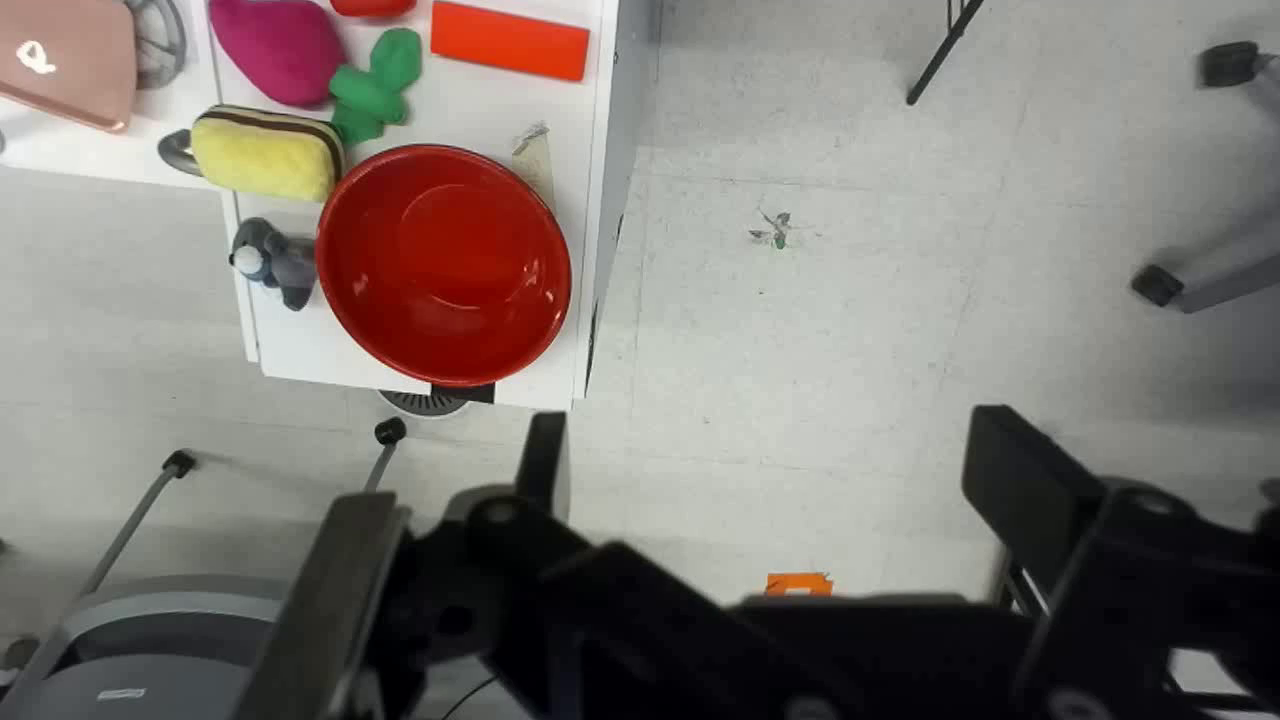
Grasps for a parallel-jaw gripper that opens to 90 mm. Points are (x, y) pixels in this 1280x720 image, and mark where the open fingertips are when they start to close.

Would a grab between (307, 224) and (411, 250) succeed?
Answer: Yes

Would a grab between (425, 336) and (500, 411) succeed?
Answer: No

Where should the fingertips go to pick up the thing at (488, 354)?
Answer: [[501, 302], [554, 352]]

